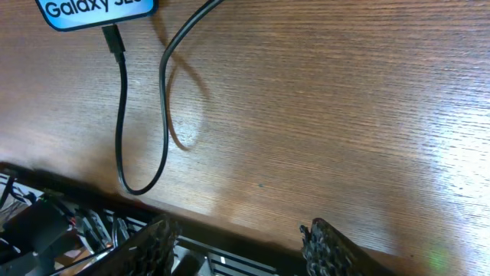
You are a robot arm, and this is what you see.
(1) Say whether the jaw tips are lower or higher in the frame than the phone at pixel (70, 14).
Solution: The jaw tips are lower in the frame.
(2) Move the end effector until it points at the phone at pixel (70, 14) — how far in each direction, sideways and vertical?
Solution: 11.5 cm left and 7.7 cm up, roughly.
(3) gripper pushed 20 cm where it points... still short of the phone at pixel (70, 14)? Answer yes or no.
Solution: no
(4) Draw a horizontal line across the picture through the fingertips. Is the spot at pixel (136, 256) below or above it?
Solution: In the picture, the spot at pixel (136, 256) is below the fingertips.
